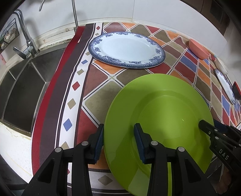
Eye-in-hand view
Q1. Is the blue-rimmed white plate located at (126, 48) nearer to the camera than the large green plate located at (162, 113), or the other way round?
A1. The large green plate.

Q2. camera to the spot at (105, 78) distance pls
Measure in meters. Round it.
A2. 0.16 meters.

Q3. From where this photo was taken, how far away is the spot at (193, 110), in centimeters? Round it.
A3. 13 centimeters.

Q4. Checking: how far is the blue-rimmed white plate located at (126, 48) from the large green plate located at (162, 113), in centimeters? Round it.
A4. 19 centimeters.

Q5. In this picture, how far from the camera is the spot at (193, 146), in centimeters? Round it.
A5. 11 centimeters.

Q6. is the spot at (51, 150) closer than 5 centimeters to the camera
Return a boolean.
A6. False

